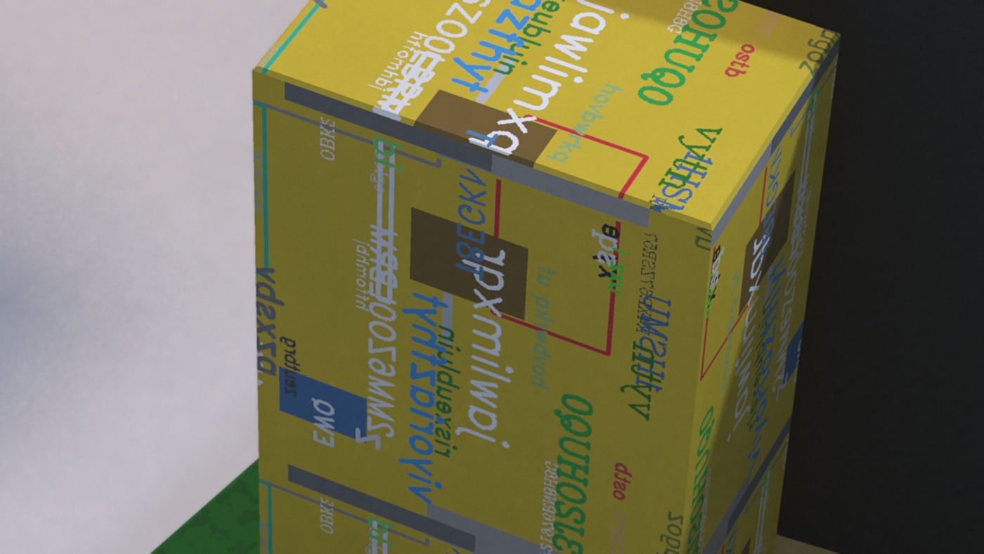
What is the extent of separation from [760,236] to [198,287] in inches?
52.34

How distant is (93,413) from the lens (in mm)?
1931

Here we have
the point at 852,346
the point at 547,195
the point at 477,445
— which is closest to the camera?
the point at 547,195

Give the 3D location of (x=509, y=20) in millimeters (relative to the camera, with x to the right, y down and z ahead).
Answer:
(3, -48, 693)

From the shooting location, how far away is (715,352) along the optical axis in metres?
0.686

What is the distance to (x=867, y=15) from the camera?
0.715 meters

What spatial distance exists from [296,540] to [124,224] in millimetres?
1282

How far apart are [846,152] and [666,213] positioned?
0.093 meters

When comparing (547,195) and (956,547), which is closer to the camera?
(547,195)

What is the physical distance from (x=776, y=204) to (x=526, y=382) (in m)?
0.059

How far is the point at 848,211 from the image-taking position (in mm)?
750

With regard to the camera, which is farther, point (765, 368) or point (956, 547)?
point (956, 547)

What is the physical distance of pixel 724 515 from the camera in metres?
0.739

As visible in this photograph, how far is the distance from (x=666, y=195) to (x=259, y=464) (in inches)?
5.34

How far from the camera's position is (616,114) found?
2.214 feet

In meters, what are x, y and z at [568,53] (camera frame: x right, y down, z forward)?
(0.014, -0.042, 0.687)

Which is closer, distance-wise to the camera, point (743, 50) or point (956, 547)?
point (743, 50)

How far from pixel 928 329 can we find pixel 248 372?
1213 millimetres

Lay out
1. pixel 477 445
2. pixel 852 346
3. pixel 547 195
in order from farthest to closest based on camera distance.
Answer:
pixel 852 346
pixel 477 445
pixel 547 195

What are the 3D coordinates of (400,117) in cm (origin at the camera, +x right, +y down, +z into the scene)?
(-1.7, -2.9, 67.3)

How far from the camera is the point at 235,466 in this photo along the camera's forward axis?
1907 mm

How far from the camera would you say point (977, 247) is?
2.440ft

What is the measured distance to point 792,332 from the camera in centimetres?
74.1
